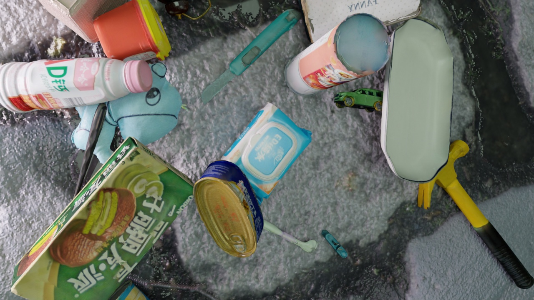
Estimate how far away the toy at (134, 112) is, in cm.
55.2
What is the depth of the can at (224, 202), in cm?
55.6
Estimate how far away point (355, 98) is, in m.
0.605
